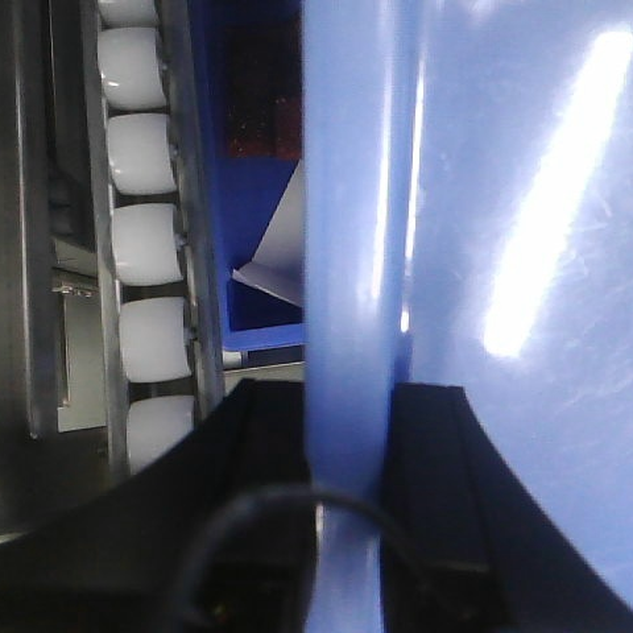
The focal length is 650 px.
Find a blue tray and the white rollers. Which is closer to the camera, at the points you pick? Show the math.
Blue tray: at (590, 331), depth ≈ 15.1 cm
White rollers: at (144, 243), depth ≈ 25.3 cm
Comparison: 15.1 < 25.3
Answer: blue tray
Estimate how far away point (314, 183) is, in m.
0.094
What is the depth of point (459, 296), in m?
0.143
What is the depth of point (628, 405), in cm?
15.7
